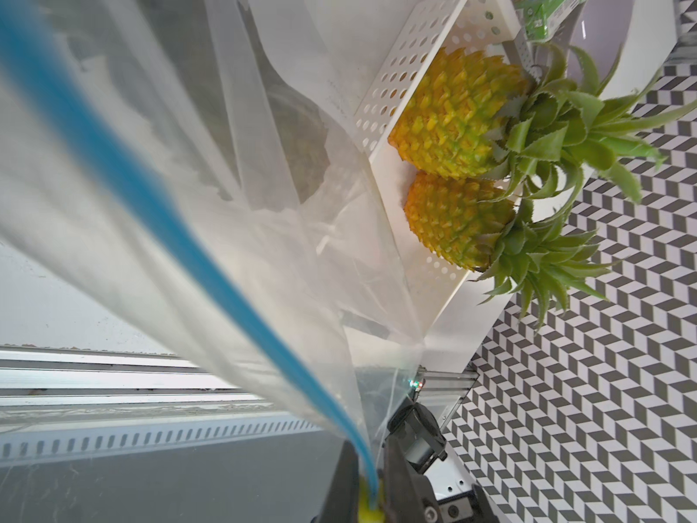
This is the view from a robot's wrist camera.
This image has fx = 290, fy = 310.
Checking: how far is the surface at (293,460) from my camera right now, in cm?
52 centimetres.
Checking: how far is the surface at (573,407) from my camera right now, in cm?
57 centimetres.
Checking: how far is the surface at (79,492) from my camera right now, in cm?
33 centimetres.
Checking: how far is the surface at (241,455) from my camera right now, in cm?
44 centimetres.
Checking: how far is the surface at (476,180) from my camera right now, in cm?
30 centimetres.
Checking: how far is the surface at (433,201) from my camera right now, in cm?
34 centimetres.
